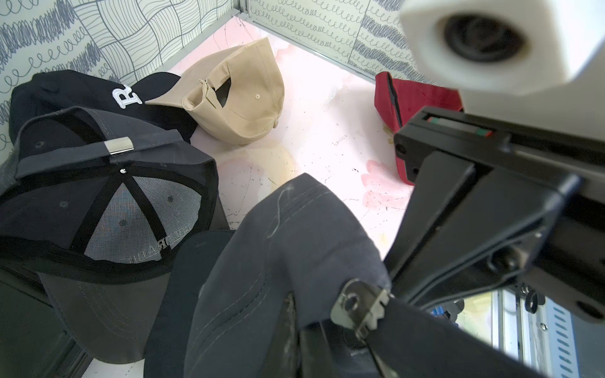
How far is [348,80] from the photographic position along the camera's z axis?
51.7cm

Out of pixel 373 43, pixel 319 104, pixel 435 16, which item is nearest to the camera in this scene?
pixel 435 16

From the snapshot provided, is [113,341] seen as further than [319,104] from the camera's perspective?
No

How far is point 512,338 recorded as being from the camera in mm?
323

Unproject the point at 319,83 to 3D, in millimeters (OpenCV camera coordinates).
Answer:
(48, -221, 497)

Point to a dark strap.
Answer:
[426, 337]

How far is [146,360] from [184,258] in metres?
0.098

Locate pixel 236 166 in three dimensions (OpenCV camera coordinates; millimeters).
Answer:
(-108, -28, 373)

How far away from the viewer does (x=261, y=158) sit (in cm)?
38.8

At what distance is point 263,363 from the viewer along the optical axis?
2.45 inches

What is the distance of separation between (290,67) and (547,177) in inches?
20.15

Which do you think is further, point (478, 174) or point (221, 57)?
point (221, 57)

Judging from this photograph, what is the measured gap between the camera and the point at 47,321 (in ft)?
0.663

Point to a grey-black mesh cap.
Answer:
(107,202)

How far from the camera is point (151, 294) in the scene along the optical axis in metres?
0.248

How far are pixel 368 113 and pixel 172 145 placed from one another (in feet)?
1.307

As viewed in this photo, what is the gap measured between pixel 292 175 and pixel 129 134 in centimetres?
23.3

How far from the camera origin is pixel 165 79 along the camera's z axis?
412 millimetres

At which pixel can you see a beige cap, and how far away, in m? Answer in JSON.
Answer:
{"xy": [235, 95], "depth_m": 0.395}

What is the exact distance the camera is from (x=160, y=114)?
0.351 m
